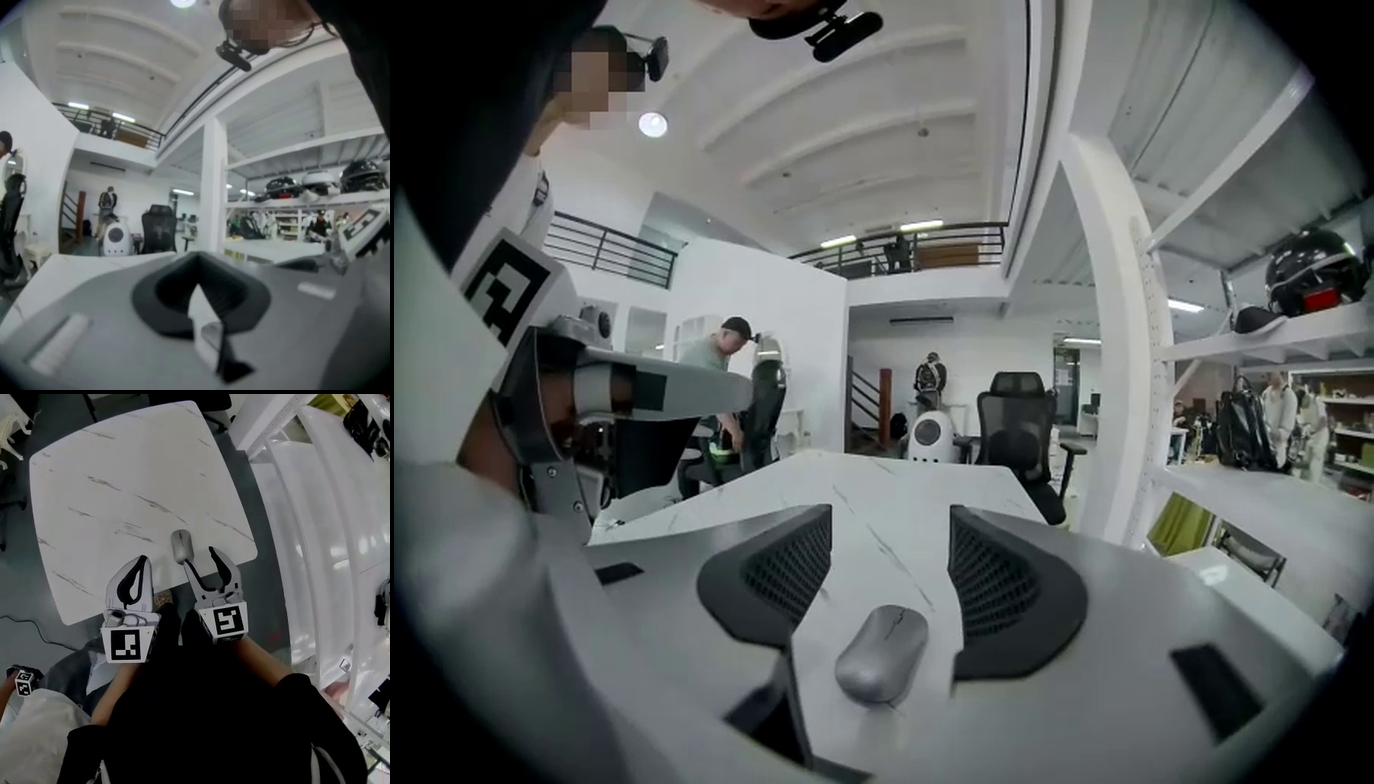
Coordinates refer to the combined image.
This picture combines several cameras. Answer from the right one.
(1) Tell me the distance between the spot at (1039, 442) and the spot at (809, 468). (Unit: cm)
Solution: 132.3 cm
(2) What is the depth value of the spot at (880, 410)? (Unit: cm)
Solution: 348.4 cm
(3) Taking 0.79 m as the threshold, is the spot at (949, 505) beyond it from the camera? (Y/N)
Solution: N
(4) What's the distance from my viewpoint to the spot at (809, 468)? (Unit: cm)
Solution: 65.3 cm
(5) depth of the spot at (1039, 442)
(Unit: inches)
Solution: 49.6 in
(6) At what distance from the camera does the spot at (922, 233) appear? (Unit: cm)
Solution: 348.7 cm
